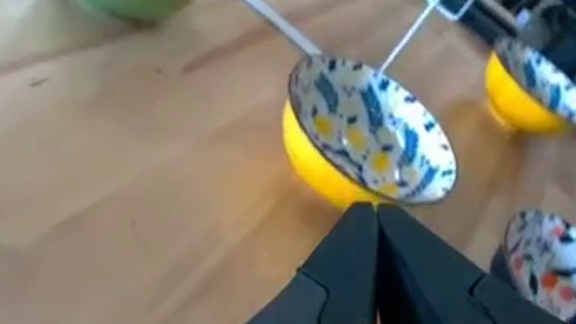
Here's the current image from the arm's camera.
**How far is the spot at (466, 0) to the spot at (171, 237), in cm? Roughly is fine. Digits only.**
57

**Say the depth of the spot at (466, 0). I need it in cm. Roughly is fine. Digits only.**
69

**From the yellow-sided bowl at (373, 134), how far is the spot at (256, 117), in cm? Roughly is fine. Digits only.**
8

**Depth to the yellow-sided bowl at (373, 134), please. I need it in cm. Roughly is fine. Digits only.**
38

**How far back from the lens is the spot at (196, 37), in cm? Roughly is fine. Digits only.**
40

